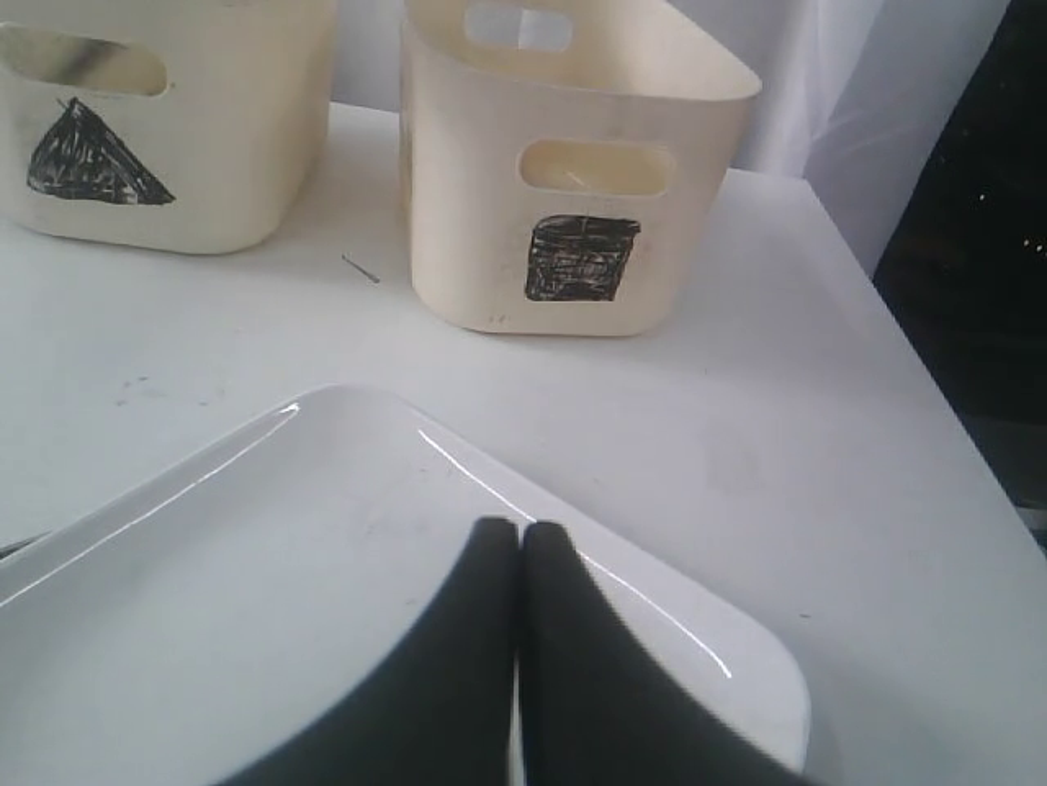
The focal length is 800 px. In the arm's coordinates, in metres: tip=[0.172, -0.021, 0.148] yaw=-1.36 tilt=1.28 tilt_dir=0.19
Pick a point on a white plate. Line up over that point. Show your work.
White plate: pixel (295, 541)
Spot straight below the gripper: below the picture
Offset right in the picture ≈ -0.068 m
Offset up in the picture ≈ 0.123 m
Picture right, in the arm's axes = (cos(yaw), sin(yaw)) = (cos(-1.36), sin(-1.36)) = (0.209, -0.978)
Picture up, in the arm's axes = (-sin(yaw), cos(yaw)) = (0.978, 0.209)
Move = offset right × picture right + offset up × picture up = -0.068 × (0.209, -0.978) + 0.123 × (0.978, 0.209) = (0.106, 0.092) m
New position = tip + move = (0.172, -0.021) + (0.106, 0.092) = (0.278, 0.071) m
Length of the move = √(0.106² + 0.092²) = 0.140 m
Lined up already (within 0.02 m)? 0.140 ≥ 0.02, so no
